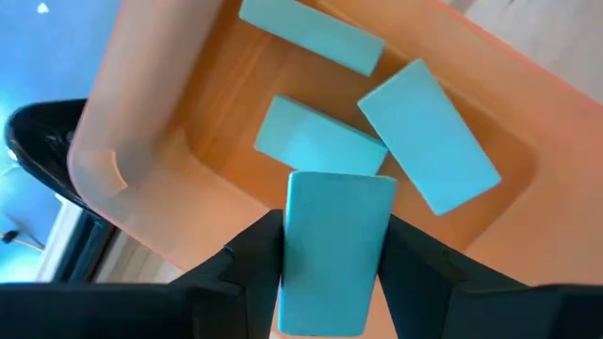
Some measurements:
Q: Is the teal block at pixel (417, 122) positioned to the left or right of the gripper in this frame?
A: right
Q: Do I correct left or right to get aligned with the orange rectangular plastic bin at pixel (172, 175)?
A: left
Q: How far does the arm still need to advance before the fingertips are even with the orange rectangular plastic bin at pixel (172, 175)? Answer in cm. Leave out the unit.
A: 5.8
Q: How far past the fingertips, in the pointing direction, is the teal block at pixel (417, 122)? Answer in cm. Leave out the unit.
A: 2.6
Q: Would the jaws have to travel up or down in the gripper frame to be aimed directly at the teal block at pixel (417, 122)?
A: up
